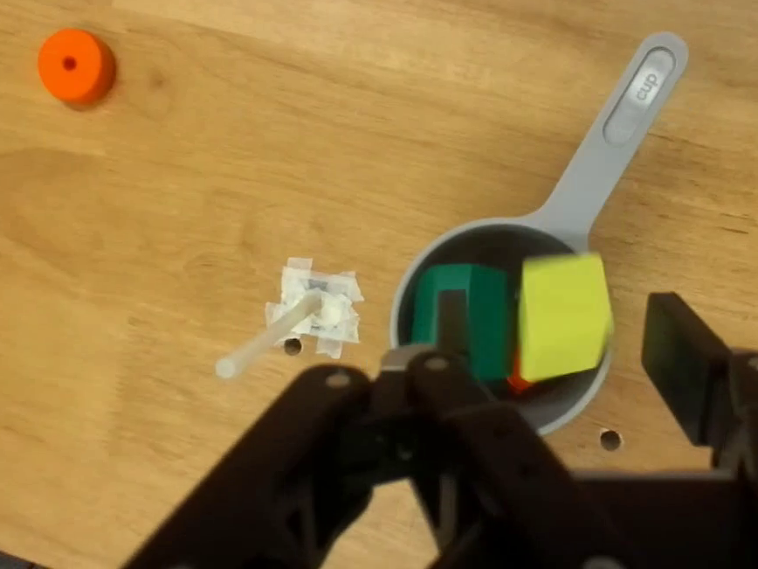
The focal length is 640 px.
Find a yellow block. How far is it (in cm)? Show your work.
Position in the image: (565, 316)
Edge pixels: (517, 321), (612, 315)
Size in pixels = sqrt((612 - 517)^2 + (321 - 315)^2) = 95 px
Actual size: about 2.9 cm
Distance from the camera = focal length * actual size / size in pixels = 640 * 2.9 / 95 = 19.5 cm
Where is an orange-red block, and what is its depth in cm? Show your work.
Position in the image: (78, 67)
Edge pixels: (44, 41), (108, 93)
Size in pixels = sqrt((108 - 44)^2 + (93 - 41)^2) = 82 px
Actual size: about 3.9 cm
Distance from the camera = focal length * actual size / size in pixels = 640 * 3.9 / 82 = 30.4 cm
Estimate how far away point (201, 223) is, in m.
0.324
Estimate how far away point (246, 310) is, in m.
0.322
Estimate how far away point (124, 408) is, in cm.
33.2
